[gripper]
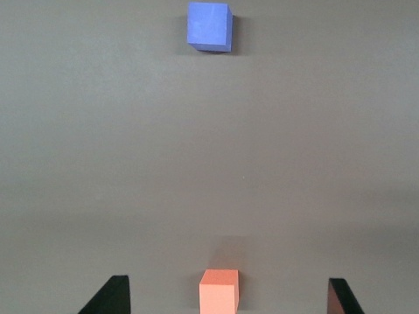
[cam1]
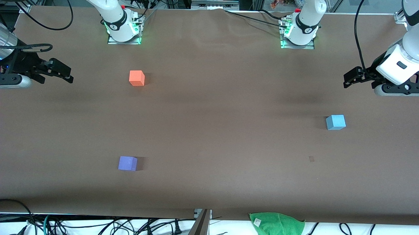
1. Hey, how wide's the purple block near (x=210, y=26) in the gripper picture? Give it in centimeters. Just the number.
6.8
